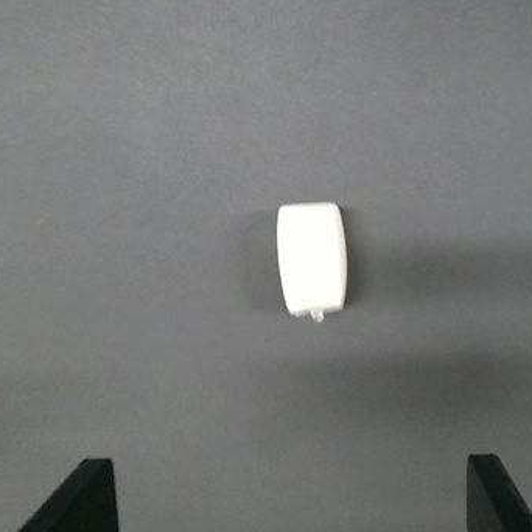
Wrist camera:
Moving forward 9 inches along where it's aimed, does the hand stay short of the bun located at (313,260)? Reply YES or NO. NO
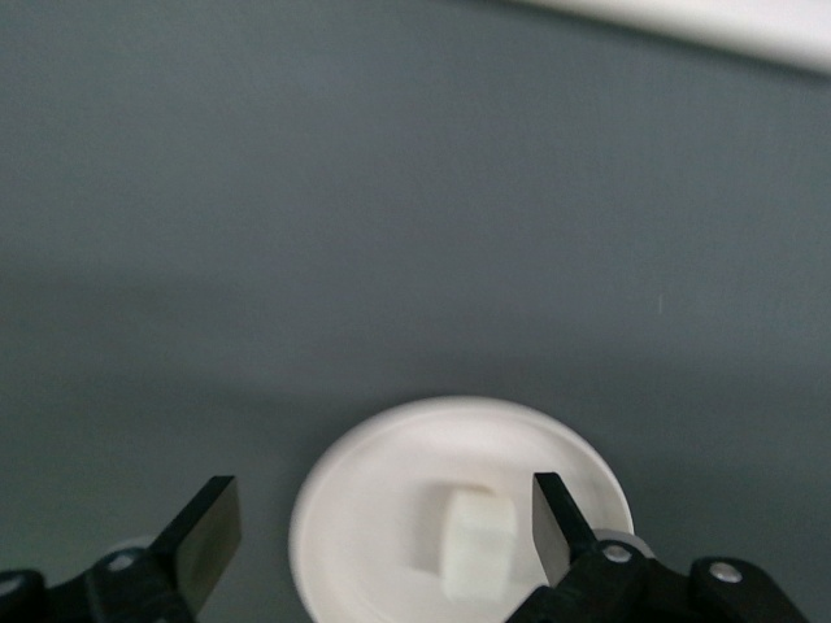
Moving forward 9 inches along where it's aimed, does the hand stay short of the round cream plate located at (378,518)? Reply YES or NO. NO
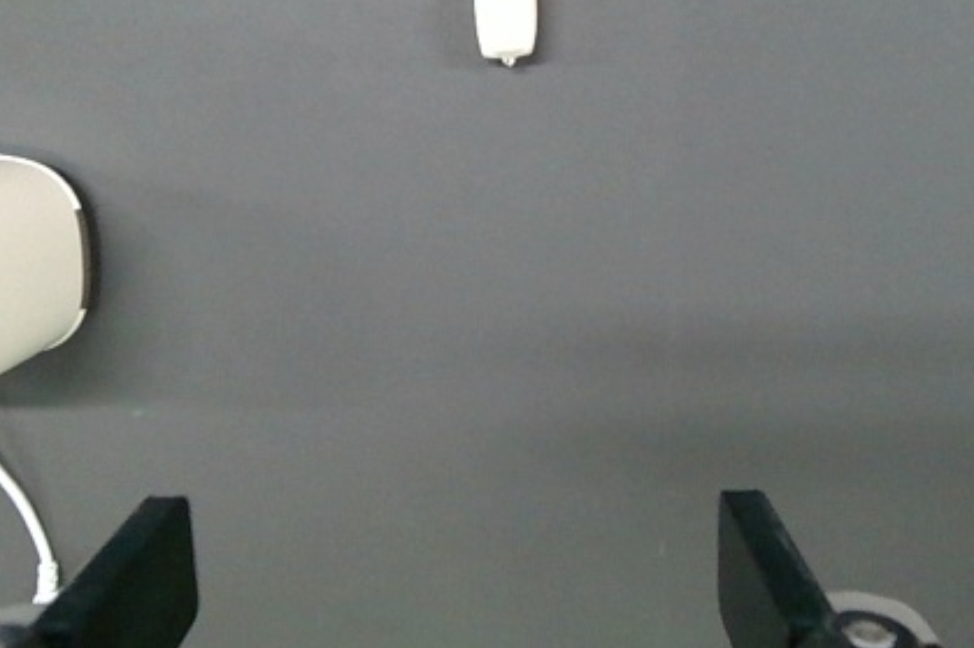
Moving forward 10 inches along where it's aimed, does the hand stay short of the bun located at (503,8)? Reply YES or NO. YES
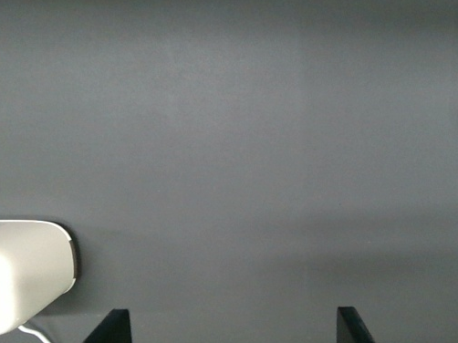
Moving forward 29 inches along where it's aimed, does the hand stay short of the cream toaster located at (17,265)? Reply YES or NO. NO
